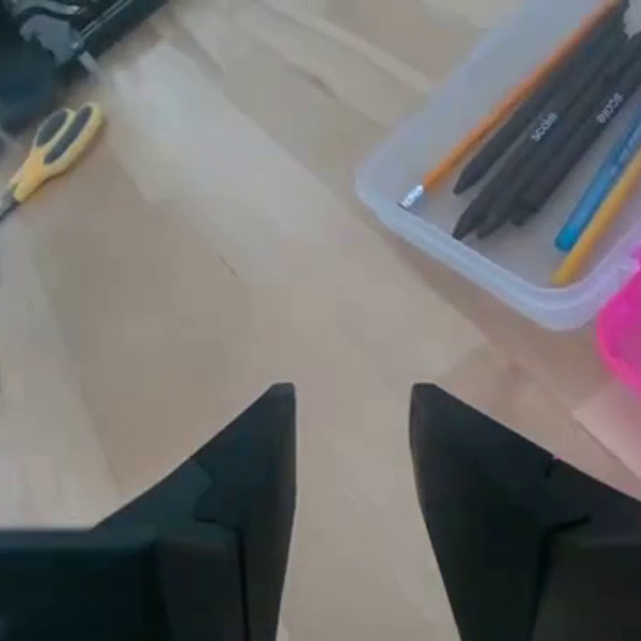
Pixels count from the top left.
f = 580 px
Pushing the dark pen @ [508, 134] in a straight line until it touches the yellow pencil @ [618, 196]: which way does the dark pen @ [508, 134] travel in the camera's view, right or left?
Right.
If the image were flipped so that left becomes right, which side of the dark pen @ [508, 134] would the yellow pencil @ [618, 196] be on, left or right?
Left.
